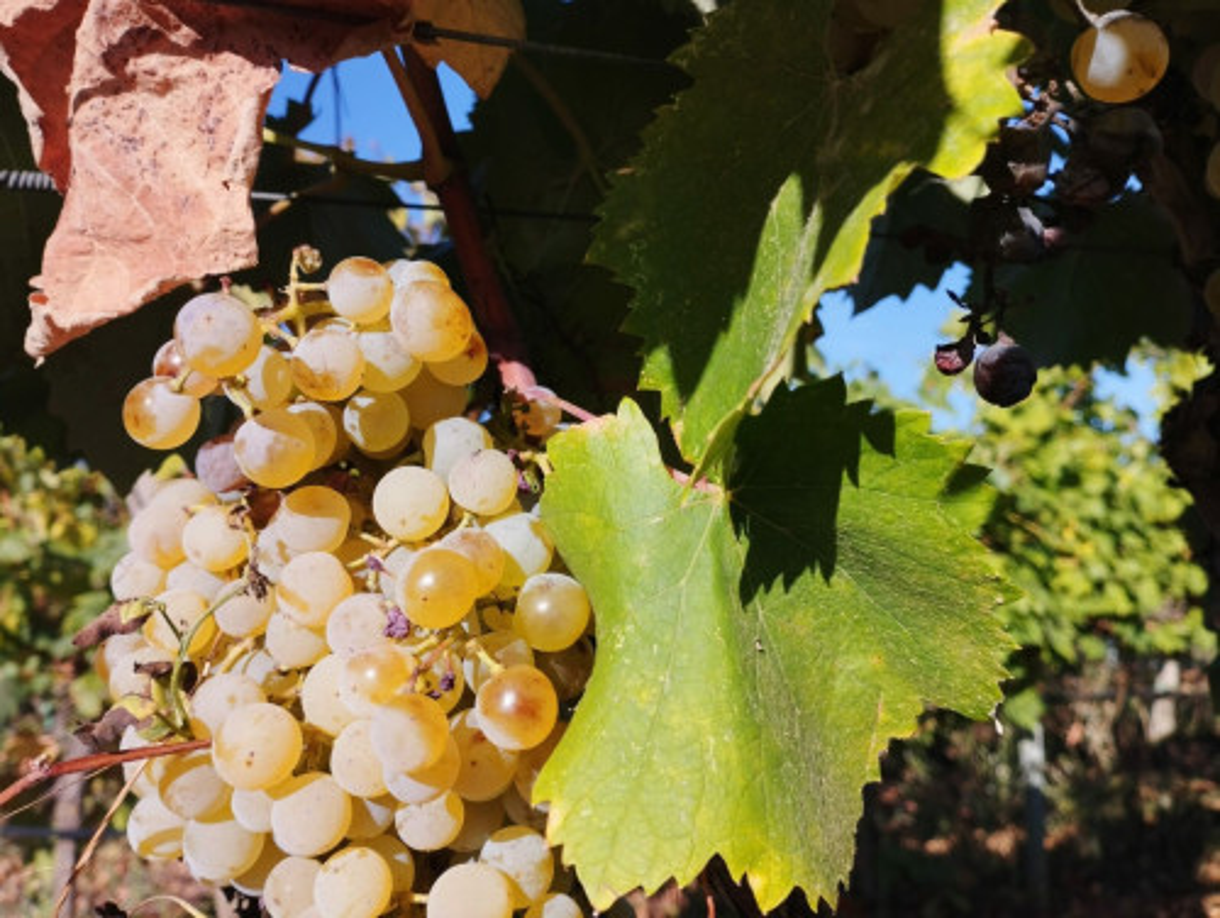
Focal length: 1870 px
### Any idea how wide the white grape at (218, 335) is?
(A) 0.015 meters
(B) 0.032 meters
(A)

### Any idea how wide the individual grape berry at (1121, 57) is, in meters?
0.015 meters

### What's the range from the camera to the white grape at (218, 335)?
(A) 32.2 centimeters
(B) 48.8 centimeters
(A)

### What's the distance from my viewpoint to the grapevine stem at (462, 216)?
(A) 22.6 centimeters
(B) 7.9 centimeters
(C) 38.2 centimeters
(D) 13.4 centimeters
(C)

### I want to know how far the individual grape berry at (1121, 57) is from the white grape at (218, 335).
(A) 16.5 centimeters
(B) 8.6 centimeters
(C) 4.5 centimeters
(A)

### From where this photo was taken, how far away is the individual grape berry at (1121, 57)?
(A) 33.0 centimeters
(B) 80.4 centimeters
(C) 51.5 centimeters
(A)

